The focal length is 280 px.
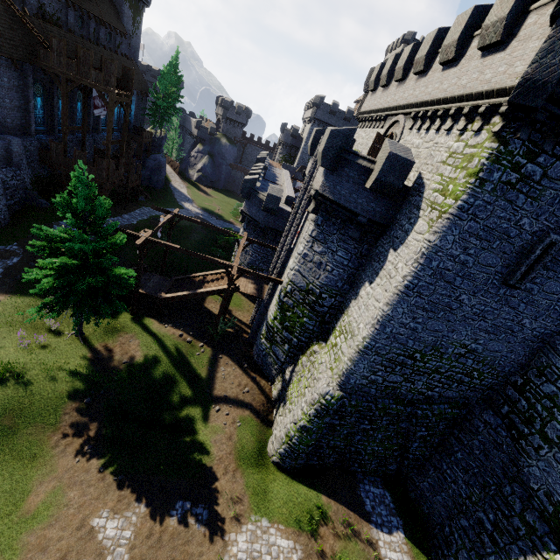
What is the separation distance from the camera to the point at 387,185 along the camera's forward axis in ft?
43.1

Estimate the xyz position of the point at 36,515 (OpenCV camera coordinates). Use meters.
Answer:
(-9.99, 9.67, 11.48)

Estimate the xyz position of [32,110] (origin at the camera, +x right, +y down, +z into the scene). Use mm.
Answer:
(-21919, -15013, 24828)

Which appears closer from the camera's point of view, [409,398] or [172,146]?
[409,398]

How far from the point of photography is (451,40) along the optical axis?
12586 mm

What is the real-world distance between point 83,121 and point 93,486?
31153 mm

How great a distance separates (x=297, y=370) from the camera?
61.8 feet

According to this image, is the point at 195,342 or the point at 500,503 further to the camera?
the point at 195,342

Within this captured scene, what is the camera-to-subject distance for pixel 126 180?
31.9 m

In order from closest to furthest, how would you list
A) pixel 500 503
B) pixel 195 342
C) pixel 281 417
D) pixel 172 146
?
1. pixel 500 503
2. pixel 281 417
3. pixel 195 342
4. pixel 172 146

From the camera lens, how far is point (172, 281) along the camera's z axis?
78.8 feet

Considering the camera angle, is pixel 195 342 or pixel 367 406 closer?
pixel 367 406

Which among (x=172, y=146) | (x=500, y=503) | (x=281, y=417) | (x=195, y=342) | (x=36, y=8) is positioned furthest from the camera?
(x=172, y=146)

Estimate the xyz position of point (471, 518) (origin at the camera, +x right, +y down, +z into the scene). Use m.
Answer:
(9.32, 11.63, 13.66)

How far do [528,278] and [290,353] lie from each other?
13.5 m

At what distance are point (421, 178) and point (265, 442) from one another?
1696 centimetres

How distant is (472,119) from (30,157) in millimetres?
34151

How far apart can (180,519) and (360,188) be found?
17746mm

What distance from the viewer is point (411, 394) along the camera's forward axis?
15180 millimetres

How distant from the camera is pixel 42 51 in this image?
2269 centimetres

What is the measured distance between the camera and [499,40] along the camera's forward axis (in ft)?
32.5

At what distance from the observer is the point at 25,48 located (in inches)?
902

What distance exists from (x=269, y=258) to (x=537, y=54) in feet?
75.6
